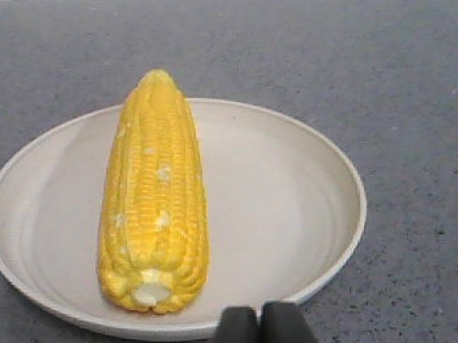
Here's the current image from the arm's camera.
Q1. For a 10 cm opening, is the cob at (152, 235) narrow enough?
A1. Yes.

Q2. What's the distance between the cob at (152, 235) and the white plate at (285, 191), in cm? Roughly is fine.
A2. Roughly 11 cm.

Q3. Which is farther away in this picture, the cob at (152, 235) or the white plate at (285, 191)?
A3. The white plate.

